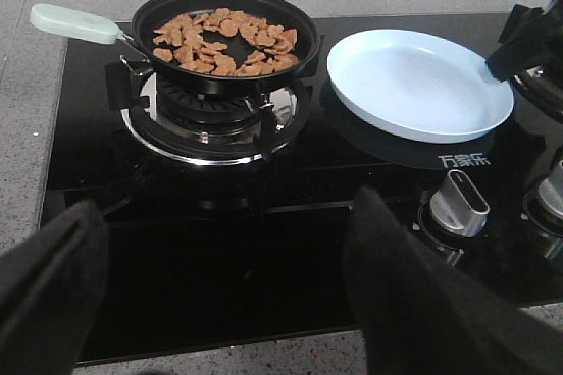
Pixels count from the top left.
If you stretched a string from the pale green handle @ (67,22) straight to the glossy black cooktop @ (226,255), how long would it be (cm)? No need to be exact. 21 centimetres
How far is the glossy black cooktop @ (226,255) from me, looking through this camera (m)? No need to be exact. 0.36 metres
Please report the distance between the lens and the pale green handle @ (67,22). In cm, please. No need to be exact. 37 centimetres
